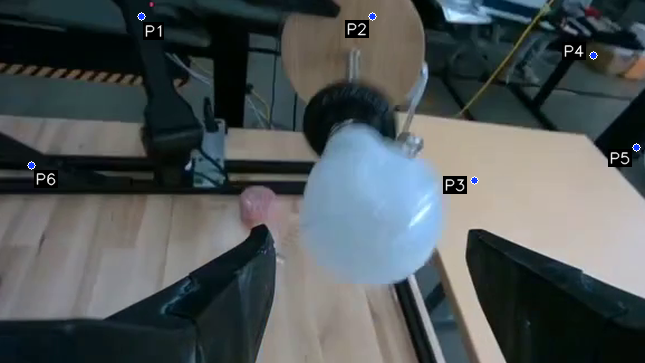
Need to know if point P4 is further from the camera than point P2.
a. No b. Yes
b.
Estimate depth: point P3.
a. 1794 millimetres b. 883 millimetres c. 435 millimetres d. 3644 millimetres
b.
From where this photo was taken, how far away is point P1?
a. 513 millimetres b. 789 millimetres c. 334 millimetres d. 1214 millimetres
a.
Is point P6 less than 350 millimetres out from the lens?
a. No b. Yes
a.
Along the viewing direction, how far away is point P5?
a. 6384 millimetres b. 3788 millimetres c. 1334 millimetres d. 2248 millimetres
c.
